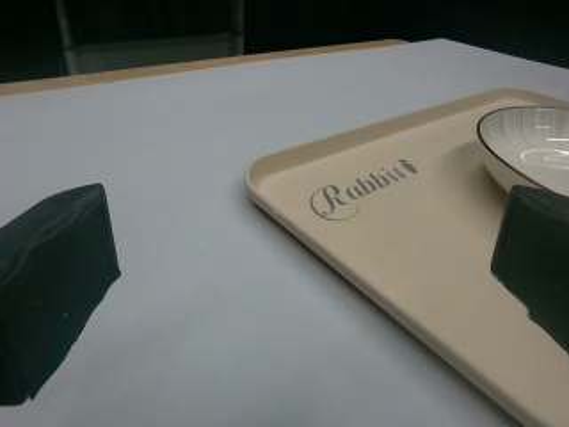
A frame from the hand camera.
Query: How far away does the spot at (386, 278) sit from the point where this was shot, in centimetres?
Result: 18.5
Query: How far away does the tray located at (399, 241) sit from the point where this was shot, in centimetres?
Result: 20.9
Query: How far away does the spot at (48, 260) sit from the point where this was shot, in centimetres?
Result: 6.0
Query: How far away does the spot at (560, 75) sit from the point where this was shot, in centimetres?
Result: 56.3
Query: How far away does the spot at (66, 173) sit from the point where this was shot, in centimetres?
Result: 23.6
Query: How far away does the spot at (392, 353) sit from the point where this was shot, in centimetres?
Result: 15.2
